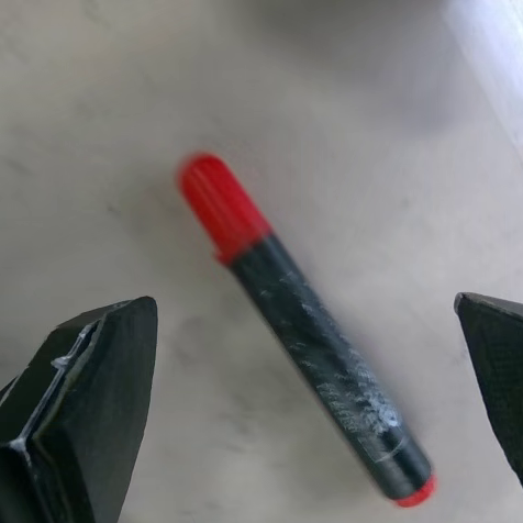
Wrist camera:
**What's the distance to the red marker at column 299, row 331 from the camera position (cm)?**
It's about 11.9 cm away.

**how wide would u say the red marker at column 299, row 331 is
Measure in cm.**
I'd estimate 1.6 cm.

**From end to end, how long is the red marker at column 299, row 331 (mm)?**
I'd say 118 mm.

